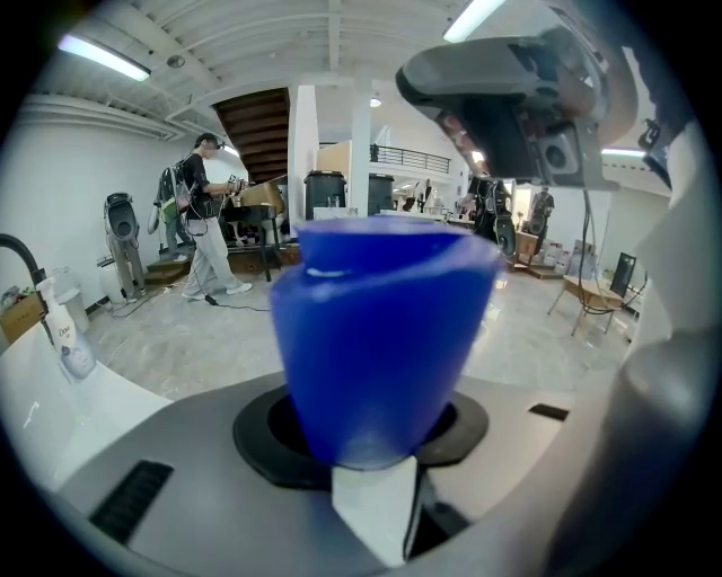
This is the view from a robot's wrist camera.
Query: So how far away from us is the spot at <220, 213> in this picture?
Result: Close to 1.45 m.
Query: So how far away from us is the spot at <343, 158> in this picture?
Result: Close to 2.92 m.
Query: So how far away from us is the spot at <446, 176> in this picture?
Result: Close to 7.05 m.
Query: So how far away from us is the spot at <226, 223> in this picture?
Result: Close to 1.97 m.
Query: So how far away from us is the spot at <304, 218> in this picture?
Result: Close to 2.54 m.
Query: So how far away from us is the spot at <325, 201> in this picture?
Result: Close to 2.17 m.
